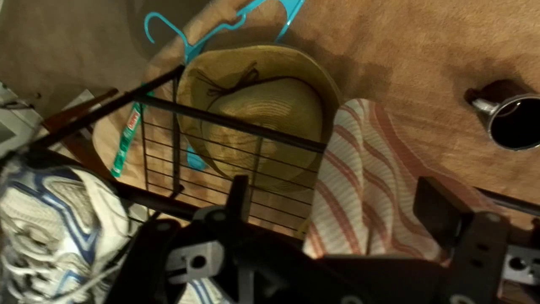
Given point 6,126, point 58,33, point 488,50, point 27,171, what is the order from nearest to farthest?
1. point 27,171
2. point 488,50
3. point 58,33
4. point 6,126

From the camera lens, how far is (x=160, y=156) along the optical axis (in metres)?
0.668

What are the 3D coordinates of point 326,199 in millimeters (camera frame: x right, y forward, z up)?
(45, 254, -37)

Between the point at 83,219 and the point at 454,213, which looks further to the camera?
the point at 83,219

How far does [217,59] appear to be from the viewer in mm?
491

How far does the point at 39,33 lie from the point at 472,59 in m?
1.909

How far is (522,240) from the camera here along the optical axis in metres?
0.111

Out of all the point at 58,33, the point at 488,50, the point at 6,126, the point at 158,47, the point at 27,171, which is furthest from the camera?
the point at 6,126

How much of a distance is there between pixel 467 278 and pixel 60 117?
1.728 meters

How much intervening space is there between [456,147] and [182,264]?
19.85 inches

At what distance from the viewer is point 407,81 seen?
0.466 metres

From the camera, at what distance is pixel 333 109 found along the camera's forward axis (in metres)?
0.461

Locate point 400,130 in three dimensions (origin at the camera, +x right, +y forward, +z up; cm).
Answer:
(17.1, 41.2, 3.1)

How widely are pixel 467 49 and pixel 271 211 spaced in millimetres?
446

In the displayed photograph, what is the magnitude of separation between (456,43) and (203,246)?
0.457 m

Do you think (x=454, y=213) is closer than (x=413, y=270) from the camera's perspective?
No

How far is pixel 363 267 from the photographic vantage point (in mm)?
92

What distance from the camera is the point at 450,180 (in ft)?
1.051

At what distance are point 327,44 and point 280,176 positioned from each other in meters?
0.212

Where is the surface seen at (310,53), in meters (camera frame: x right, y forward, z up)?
(0.059, 0.479, 0.154)

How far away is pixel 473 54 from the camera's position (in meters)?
0.425

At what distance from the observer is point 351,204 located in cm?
25.7

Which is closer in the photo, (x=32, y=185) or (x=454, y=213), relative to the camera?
(x=454, y=213)
